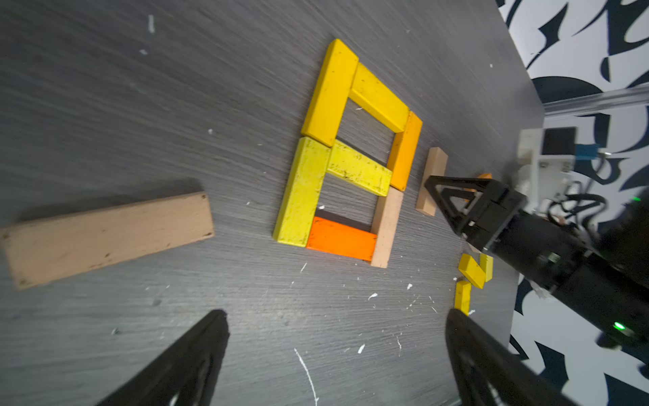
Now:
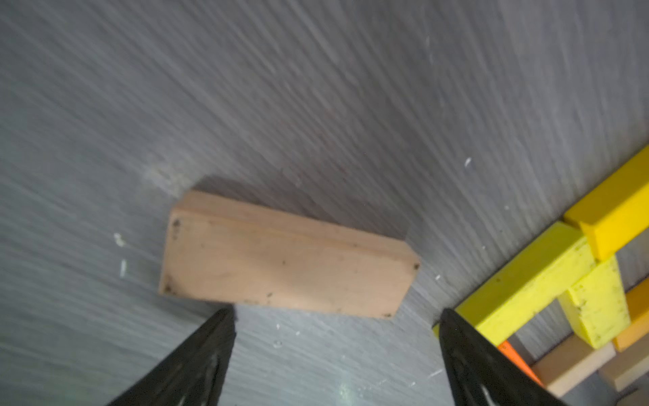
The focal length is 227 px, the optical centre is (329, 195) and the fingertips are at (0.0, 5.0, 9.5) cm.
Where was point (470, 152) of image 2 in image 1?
[207, 125]
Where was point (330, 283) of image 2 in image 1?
[148, 230]
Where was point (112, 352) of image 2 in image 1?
out of view
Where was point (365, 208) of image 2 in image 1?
[159, 183]
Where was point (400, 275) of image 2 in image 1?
[196, 206]
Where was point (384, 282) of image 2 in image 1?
[188, 214]
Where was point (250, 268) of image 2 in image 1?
[80, 243]
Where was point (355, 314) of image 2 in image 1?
[183, 243]
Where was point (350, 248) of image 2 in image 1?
[146, 203]
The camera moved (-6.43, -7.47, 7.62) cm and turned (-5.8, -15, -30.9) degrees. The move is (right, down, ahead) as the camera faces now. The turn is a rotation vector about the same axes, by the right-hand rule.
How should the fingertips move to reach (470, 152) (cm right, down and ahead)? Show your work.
Same point in image 1: (207, 125)
Lens distortion: small
Corrected for the turn = (207, 125) rotated by (5.8, 15, 30.9) degrees = (325, 69)
Shift in x = 325 - 470 = -145 px
Pixels from centre = 325 - 329 = -4 px
Depth = (focal length * move right - pixels from centre * move ahead) / shift = (227 * (-6.43) - (-4) * 7.62) / (-145) = (-1459.61 - (-30.48)) / (-145) = -1429.13 / (-145) = 9.9 cm
Right of the camera = (x - centre x) * depth / focal length = (470 - 329) * 9.9 / 227 = 6.1 cm
Down from the camera = (y - centre y) * depth / focal length = (152 - 195) * 9.9 / 227 = -1.9 cm
Offset = (right, down, depth) - fingertips = (6.1, -1.9, 9.9) - (0.0, 5.0, 9.5) = (6.1, -6.9, 0.4) cm
Is that point where the fingertips would close? no
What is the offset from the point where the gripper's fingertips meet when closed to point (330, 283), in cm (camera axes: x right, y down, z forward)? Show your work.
Same point in image 1: (148, 230)
Lens distortion: small
Corrected for the turn = (148, 230) rotated by (5.8, 15, 30.9) degrees = (239, 135)
Shift in y = 135 - 283 = -148 px
Pixels from centre = 135 - 195 = -60 px
Depth = (focal length * move down - pixels from centre * move ahead) / shift = (227 * (-7.47) - (-60) * 7.62) / (-148) = (-1695.69 - (-457.2)) / (-148) = -1238.49 / (-148) = 8.4 cm
Right of the camera ≈ 0.0 cm
Down from the camera ≈ 3.0 cm
Offset = (right, down, depth) - fingertips = (0.0, 3.0, 8.4) - (0.0, 5.0, 9.5) = (0.0, -2.0, -1.1) cm
Is that point where the fingertips would close? no
